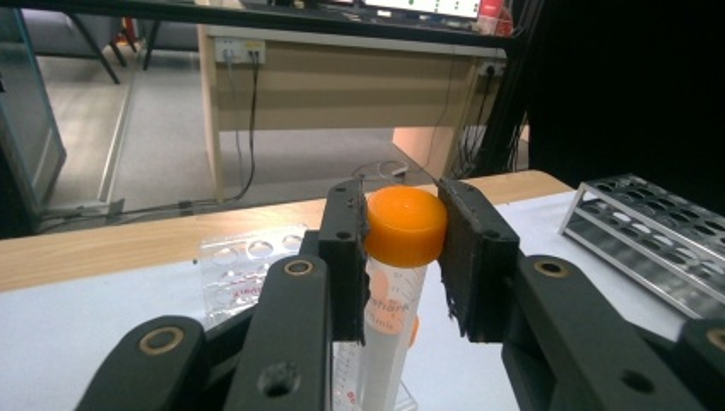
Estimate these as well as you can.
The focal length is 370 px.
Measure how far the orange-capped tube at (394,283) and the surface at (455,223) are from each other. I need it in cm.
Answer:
2.4 cm
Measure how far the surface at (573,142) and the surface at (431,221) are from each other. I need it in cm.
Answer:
141.3 cm
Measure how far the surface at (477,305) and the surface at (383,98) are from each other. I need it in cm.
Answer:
160.9 cm
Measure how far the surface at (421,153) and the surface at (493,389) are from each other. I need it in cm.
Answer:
197.8 cm
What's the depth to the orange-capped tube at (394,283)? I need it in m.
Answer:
0.103 m
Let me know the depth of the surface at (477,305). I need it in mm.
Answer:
81 mm
